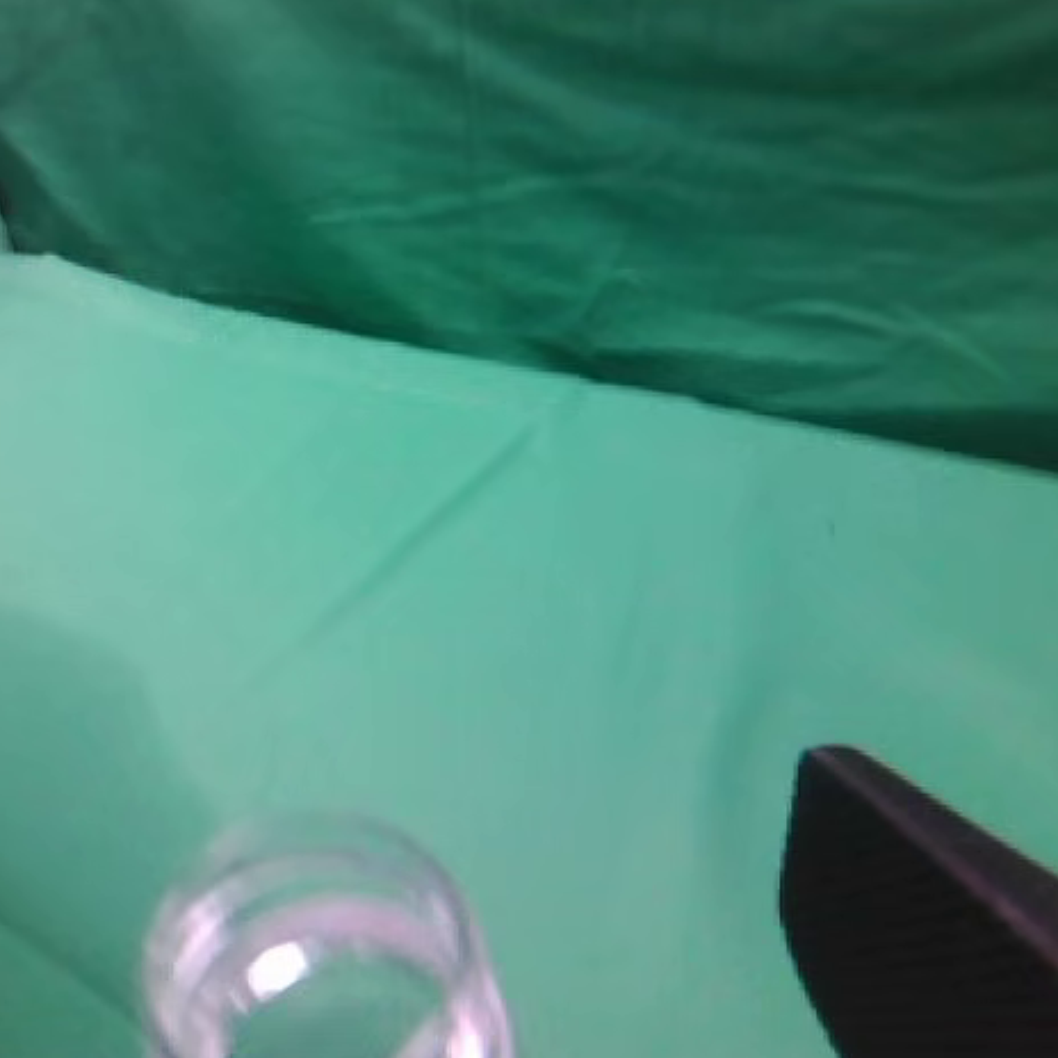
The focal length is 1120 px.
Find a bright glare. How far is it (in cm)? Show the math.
Pixel: (281, 963)
Edges: (248, 983), (303, 956)
Size in pixels = √((303 - 248)² + (983 - 956)²) = 61 px
Actual size ≈ 1.6 cm
Depth = focal length × actual size / size in pixels = 1120 × 1.6 / 61 = 29.4 cm
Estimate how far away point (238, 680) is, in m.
0.40
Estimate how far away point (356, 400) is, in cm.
57.1
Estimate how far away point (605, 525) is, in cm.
44.2
